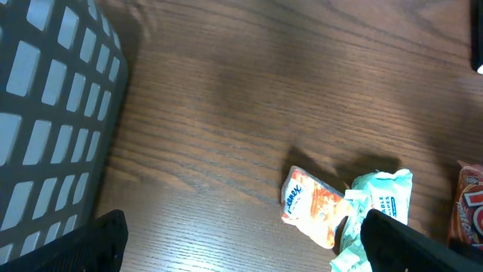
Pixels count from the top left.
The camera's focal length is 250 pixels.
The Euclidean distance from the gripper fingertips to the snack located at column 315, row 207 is 14 centimeters.
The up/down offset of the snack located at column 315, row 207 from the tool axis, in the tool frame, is 8 centimeters down.
